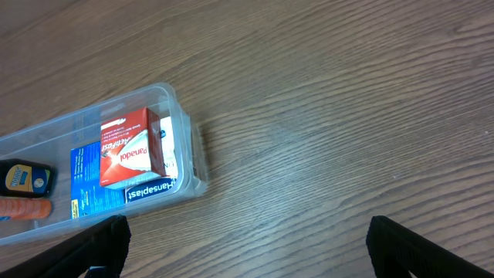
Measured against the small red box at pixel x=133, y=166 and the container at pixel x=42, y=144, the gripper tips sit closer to the small red box.
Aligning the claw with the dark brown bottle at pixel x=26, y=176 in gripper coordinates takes 31.9 cm left and 13.0 cm down.
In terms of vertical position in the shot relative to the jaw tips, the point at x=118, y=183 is further up.
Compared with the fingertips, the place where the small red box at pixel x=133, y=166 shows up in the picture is higher.
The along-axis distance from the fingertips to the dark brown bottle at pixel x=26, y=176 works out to 23.1 cm.
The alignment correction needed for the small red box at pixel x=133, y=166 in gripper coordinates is 13.3 cm left and 8.2 cm down.
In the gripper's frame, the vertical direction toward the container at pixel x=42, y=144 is down.
